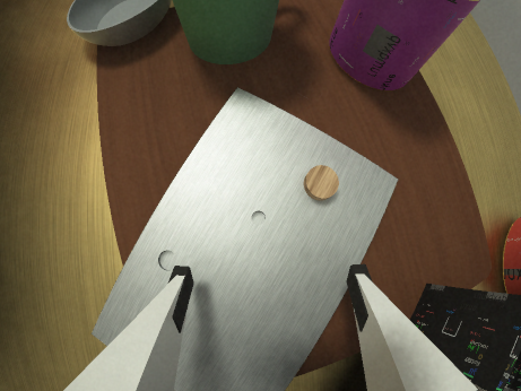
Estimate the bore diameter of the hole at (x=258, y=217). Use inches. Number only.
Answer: 0.3
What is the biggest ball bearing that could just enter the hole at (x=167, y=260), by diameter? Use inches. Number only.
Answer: 0.5
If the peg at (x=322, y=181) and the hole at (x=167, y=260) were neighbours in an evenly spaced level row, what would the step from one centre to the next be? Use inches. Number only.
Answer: 3.9
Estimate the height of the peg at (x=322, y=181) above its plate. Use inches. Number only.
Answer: 0.3
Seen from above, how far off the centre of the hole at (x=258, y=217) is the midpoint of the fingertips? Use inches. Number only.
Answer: 1.2
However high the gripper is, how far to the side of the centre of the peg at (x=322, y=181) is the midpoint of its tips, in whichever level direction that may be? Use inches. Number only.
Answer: 2.4
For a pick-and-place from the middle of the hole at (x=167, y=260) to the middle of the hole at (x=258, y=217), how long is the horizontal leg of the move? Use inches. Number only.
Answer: 2.3
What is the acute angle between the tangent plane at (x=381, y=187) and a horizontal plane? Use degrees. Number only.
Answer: 0
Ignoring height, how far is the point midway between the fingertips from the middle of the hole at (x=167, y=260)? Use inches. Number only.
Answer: 2.3
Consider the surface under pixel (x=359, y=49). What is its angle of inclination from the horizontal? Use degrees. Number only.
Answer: 90
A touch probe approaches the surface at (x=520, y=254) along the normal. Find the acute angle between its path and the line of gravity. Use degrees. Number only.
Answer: 90
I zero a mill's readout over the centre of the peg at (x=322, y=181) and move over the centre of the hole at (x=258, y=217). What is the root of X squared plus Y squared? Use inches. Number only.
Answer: 1.6
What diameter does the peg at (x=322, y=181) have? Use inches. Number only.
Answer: 0.8
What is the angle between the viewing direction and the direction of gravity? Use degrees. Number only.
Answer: 12
